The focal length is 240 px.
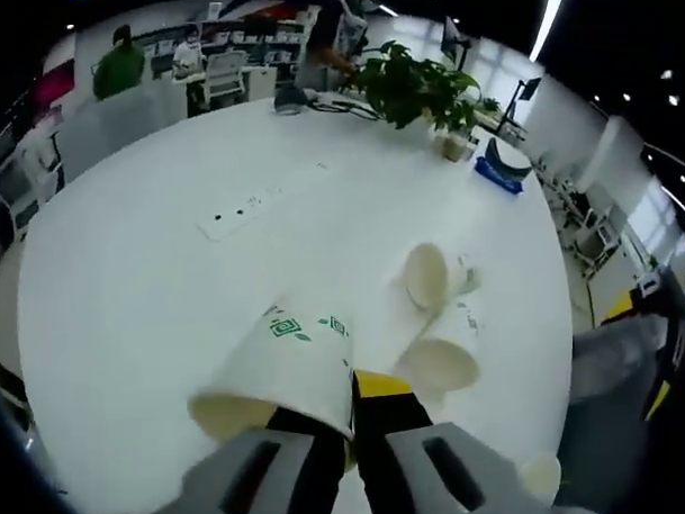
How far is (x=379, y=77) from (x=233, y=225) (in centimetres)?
54.0

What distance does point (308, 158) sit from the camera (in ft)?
1.53

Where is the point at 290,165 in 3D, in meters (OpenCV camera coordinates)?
(-0.102, -0.178, 0.436)

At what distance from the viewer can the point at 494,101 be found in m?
2.86

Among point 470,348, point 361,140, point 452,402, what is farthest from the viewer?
point 361,140

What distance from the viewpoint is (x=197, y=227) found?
0.29m

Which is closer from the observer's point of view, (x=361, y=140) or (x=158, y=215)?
(x=158, y=215)

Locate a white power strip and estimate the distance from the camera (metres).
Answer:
(233,214), 0.323 metres

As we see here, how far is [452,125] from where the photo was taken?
574 millimetres

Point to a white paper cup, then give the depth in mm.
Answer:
(284, 366), 72 mm

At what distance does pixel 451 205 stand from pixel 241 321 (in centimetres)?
43.0

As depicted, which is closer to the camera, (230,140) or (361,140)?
(230,140)

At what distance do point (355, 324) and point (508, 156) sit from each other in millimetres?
1286

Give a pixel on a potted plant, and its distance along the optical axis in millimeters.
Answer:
[413, 90], 464 millimeters

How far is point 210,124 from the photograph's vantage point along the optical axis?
565 millimetres

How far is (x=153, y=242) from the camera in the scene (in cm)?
26.3

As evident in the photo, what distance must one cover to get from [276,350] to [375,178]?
1.411 ft

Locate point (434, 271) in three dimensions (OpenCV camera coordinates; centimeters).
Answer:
(9.8, 1.5, 24.0)

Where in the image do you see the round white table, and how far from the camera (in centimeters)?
[149,281], 22.5 centimeters

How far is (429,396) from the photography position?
202 mm

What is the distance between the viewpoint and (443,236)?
1.215ft
